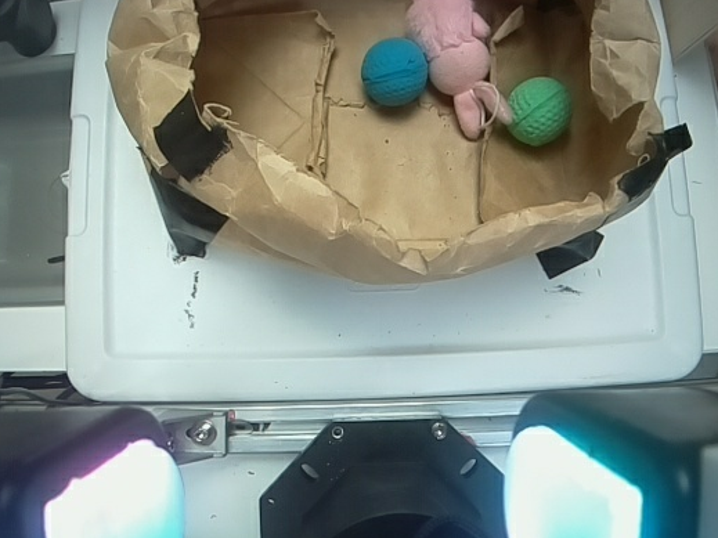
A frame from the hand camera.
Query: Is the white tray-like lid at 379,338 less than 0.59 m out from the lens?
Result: Yes.
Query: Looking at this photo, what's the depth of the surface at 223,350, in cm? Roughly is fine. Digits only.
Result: 28
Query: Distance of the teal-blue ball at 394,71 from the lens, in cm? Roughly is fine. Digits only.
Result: 27
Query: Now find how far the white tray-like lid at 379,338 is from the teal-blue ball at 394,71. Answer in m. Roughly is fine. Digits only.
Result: 0.16
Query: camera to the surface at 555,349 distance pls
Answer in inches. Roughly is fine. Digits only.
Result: 11
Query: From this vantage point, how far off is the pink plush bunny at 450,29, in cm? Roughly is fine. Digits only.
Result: 27
